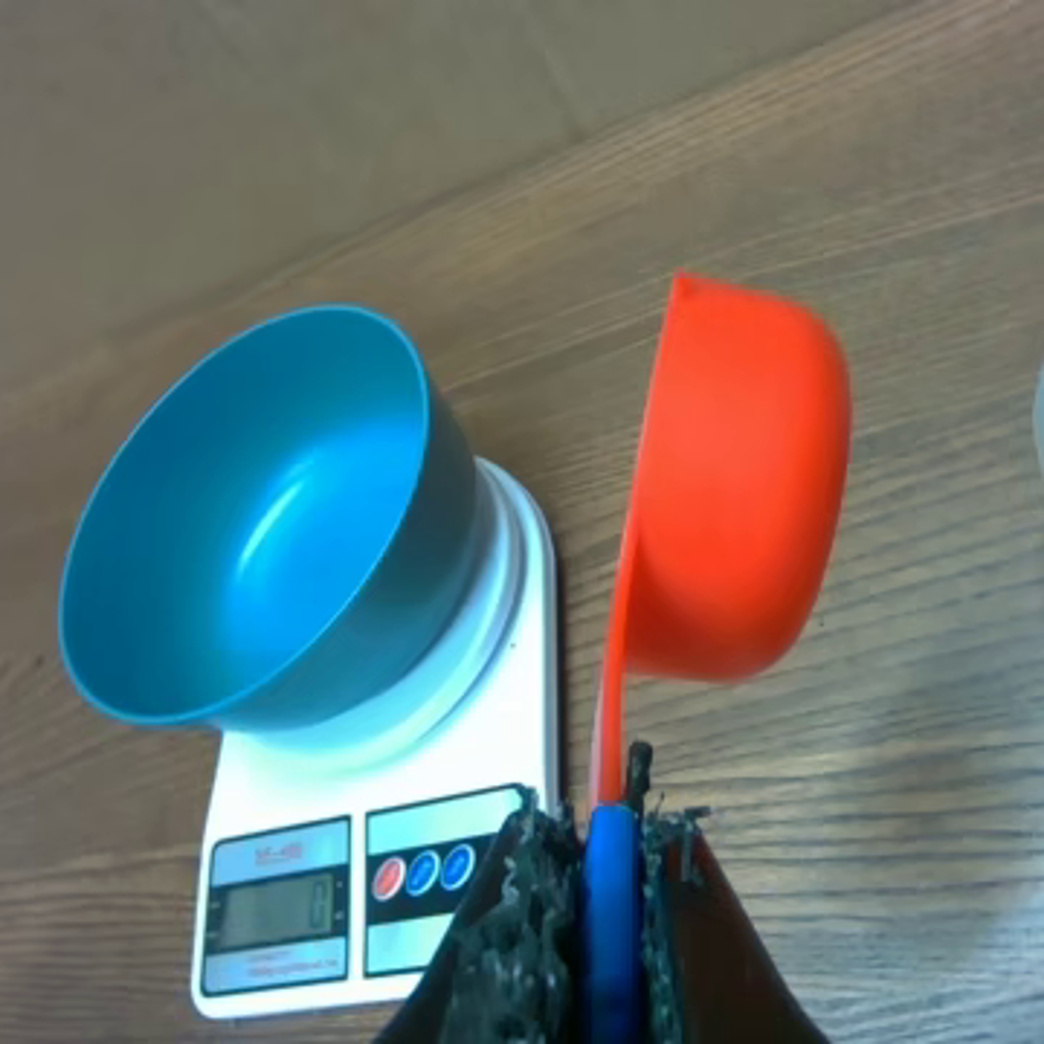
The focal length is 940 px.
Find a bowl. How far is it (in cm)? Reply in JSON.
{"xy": [274, 546], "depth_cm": 40.6}
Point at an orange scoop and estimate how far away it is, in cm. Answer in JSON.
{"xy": [743, 445], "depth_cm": 12.4}
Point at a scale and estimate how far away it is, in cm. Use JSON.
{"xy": [363, 798], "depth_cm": 34.6}
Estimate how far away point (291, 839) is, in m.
0.353
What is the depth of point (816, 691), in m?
0.318
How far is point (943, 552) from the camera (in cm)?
32.3
